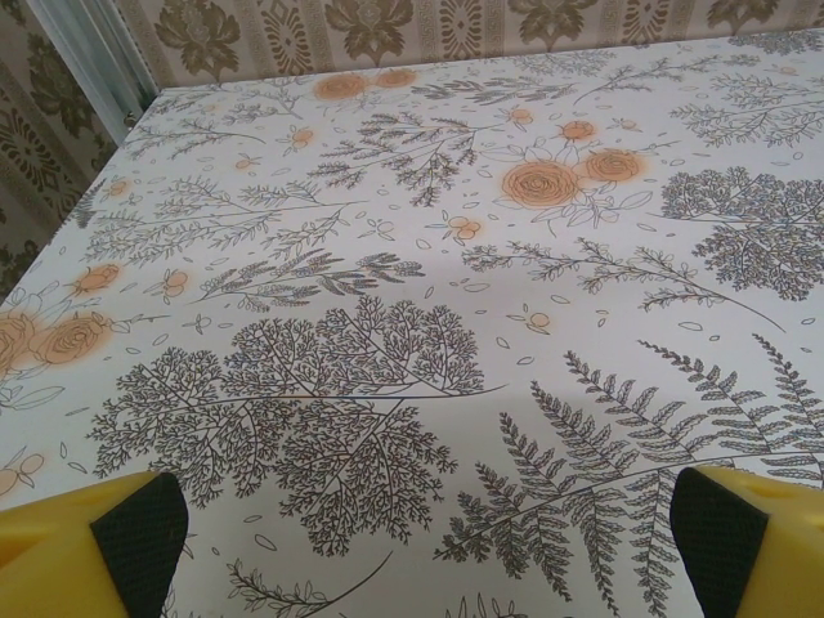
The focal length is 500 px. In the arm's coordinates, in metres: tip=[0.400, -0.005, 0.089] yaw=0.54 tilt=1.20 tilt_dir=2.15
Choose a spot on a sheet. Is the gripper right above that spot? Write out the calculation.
Sheet: at (428, 318)
Where the gripper would land: (449, 594)
Gap right in the image ≈ -0.004 m
Gap up in the image ≈ 0.106 m
Image right, in the arm's axes = (cos(yaw), sin(yaw)) = (cos(0.54), sin(0.54)) = (0.858, 0.514)
Image up, in the arm's axes = (-sin(yaw), cos(yaw)) = (-0.514, 0.858)
Move = gap right · image right + gap up · image up = -0.004 · (0.858, 0.514) + 0.106 · (-0.514, 0.858) = (-0.058, 0.089) m
New position = tip + move = (0.400, -0.005) + (-0.058, 0.089) = (0.342, 0.084) m
Length of the move = √((-0.058)² + 0.089²) = 0.106 m
Lined up (within 0.02 m)? 0.106 ≥ 0.02, so no
